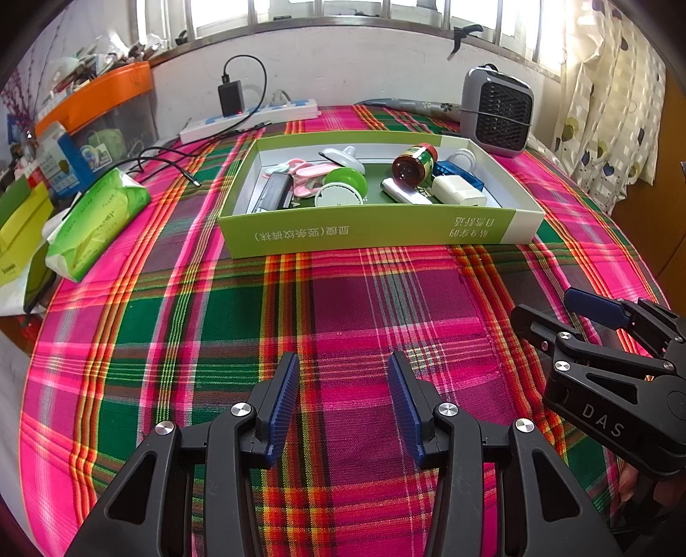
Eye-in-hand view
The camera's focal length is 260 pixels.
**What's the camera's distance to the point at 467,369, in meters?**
0.123

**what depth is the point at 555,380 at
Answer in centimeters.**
7.4

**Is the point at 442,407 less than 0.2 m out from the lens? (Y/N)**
Y.

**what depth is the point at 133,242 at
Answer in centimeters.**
19.3

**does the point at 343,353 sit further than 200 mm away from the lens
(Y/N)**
N.

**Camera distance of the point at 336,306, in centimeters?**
14.8

